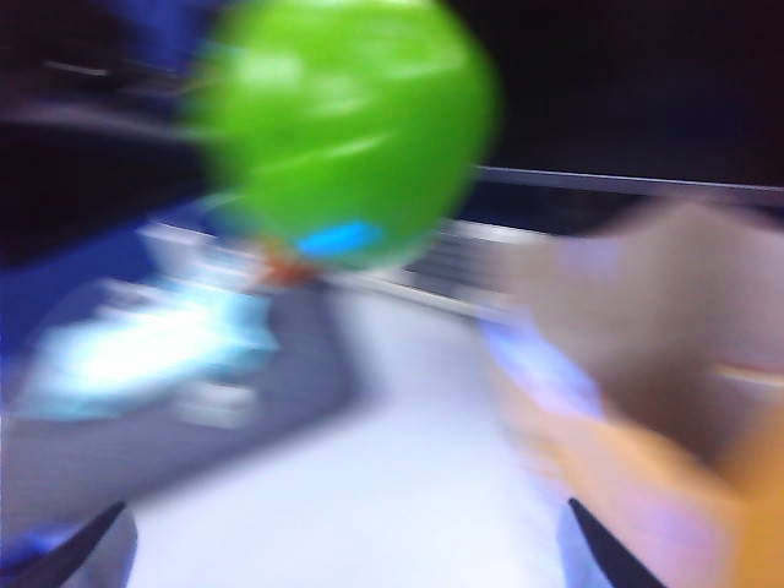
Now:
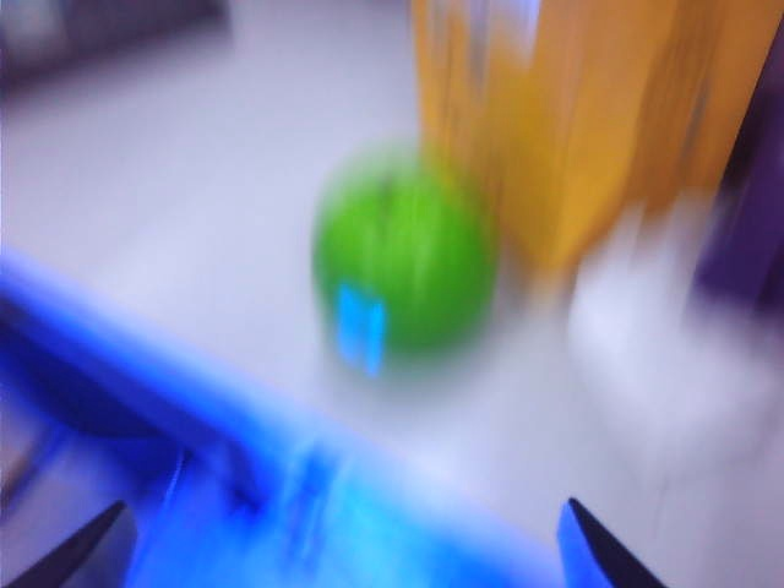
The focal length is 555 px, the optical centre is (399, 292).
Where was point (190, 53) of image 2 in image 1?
[328, 438]
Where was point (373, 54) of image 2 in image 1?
[481, 457]
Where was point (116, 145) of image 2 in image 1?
[266, 559]
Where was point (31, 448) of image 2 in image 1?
out of view
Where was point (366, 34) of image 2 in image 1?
[476, 428]
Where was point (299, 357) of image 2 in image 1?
out of view
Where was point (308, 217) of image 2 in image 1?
out of view
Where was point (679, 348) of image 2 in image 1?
out of view
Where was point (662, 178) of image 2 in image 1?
out of view
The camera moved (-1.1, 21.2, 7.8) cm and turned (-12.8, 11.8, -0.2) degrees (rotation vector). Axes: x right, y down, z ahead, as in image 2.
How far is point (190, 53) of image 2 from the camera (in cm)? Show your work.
Same point in image 1: (328, 438)
Lens distortion: small
Corrected for the turn = (328, 438) rotated by (12.8, -11.8, 0.2) degrees = (211, 314)
Shift in y = 314 - 53 = 261 px
Pixels from centre = 314 - 292 = 22 px
Depth = (focal length * move down - pixels from centre * move ahead) / shift = (555 * 21.2 - 22 * 7.8) / 261 = (11766 - 171.6) / 261 = 11594.4 / 261 = 44.4 cm
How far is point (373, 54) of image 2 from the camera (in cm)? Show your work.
Same point in image 1: (481, 457)
Lens distortion: small
Corrected for the turn = (481, 457) rotated by (12.8, -11.8, 0.2) degrees = (364, 327)
Shift in y = 327 - 54 = 273 px
Pixels from centre = 327 - 292 = 35 px
Depth = (focal length * move down - pixels from centre * move ahead) / shift = (555 * 21.2 - 35 * 7.8) / 273 = (11766 - 273) / 273 = 11493 / 273 = 42.1 cm
